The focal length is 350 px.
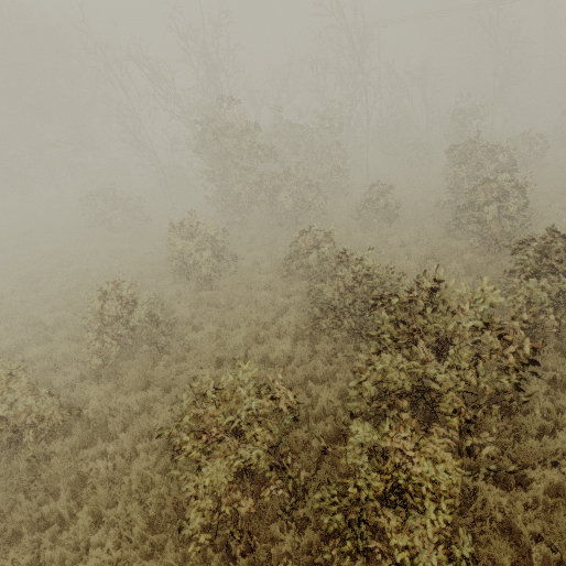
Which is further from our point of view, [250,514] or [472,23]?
[472,23]

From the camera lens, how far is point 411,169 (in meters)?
25.8

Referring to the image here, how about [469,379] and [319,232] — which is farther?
[319,232]

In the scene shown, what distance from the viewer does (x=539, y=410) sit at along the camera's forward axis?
20.7 ft

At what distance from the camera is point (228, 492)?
4.96 m

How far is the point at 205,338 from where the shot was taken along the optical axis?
9.53 m

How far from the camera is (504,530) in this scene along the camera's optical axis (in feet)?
16.8

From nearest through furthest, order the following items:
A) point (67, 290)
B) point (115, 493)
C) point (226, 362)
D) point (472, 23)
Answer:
point (115, 493)
point (226, 362)
point (67, 290)
point (472, 23)

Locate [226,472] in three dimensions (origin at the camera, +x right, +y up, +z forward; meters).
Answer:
(-0.75, -2.57, 5.12)

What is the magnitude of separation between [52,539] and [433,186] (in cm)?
2135

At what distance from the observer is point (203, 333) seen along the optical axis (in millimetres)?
9930

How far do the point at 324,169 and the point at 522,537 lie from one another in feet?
60.3

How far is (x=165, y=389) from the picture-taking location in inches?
350

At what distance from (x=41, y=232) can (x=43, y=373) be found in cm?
1700

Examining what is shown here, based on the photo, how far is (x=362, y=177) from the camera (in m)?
24.9

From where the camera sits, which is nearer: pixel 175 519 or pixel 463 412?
pixel 463 412

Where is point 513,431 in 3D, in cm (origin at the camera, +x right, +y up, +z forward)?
(418, -265, 630)

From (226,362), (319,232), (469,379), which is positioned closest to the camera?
(469,379)

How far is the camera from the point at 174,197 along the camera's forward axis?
2766 cm

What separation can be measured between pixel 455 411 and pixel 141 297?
8047mm

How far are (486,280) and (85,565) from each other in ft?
22.7
